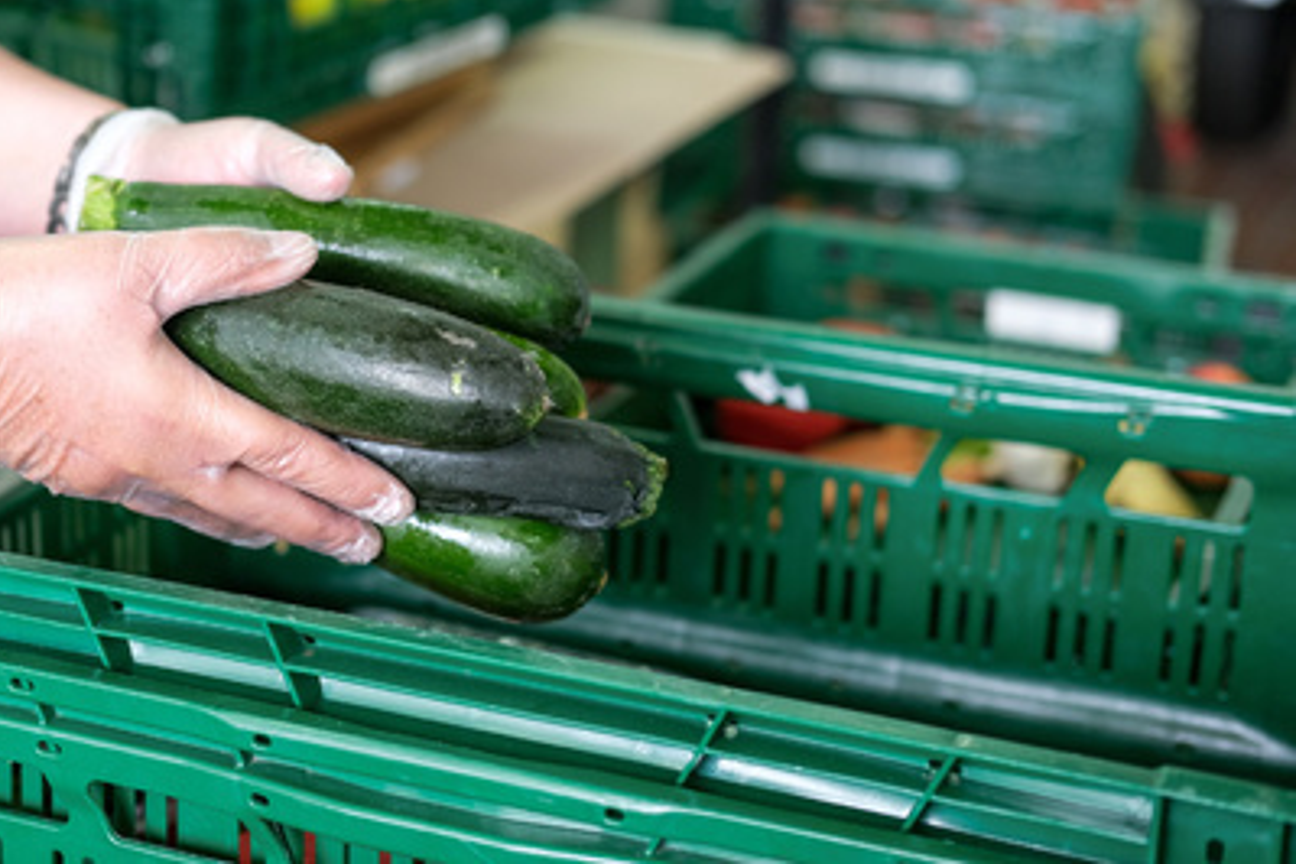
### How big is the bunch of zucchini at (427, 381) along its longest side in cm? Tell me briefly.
25.7 cm end to end.

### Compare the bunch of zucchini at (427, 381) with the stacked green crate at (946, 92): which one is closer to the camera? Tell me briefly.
The bunch of zucchini.

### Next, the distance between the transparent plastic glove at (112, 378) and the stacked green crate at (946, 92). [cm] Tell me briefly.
162.3 cm or so.

